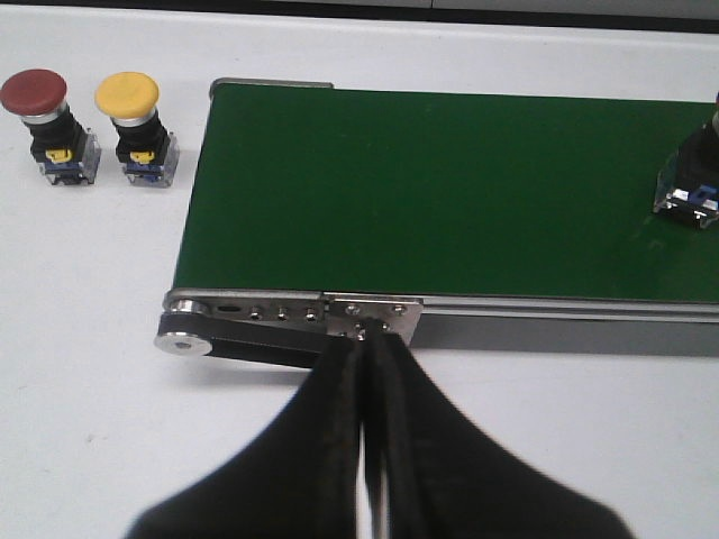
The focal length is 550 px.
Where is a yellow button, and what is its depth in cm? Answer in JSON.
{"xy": [128, 94], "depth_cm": 34.4}
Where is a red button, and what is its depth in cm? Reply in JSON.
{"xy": [34, 92], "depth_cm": 34.0}
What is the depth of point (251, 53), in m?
0.480
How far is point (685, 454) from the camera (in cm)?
32.0
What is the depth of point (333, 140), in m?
0.340
